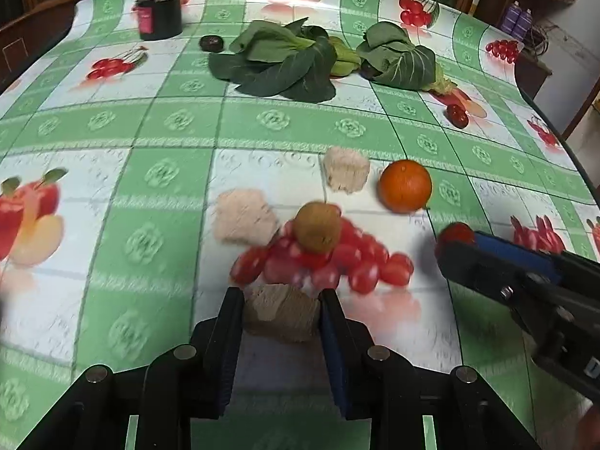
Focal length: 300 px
**Question:** Someone told to hand over the left one of the small dark fruit @ 209,44 and the kiwi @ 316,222, as seen in this photo, gives the small dark fruit @ 209,44. Was that wrong?
**Answer:** no

**Question:** If y increases upward from the bottom of the image, is the y of the kiwi minus the y of the small dark fruit @ 209,44 negative or positive?
**Answer:** negative

**Question:** After a 180-degree roll of the camera about its lens axis, is the kiwi pictured to the right or left of the small dark fruit @ 209,44?
**Answer:** left

**Question:** Suppose scene points in front of the lens get negative z values. Which object's z is the minimum of the two, the kiwi or the small dark fruit @ 209,44?
**Answer:** the small dark fruit

**Question:** Cutting a taut straight cable from the camera to each object, which object, the small dark fruit @ 209,44 or the kiwi, gets the shorter cable?
**Answer:** the kiwi

**Question:** If this photo were rotated 180 degrees, which would then sit nearer the top edge, the kiwi or the small dark fruit @ 209,44?
**Answer:** the kiwi

